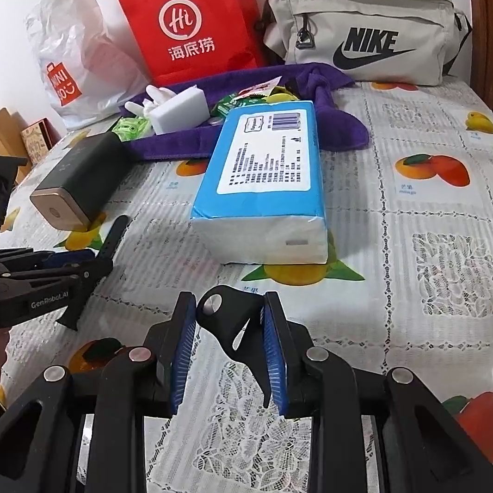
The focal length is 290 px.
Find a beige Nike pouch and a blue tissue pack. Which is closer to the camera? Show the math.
Beige Nike pouch: pixel (378, 33), depth ~ 32.4 cm
Blue tissue pack: pixel (259, 208), depth ~ 17.8 cm
Depths: 17.8 < 32.4
Closer to the camera: blue tissue pack
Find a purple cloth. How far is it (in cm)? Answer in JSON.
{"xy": [339, 131], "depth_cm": 28.0}
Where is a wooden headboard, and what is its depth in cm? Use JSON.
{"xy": [0, 137], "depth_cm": 76.6}
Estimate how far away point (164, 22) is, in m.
0.420
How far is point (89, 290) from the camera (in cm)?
23.9
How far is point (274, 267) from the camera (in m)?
0.211
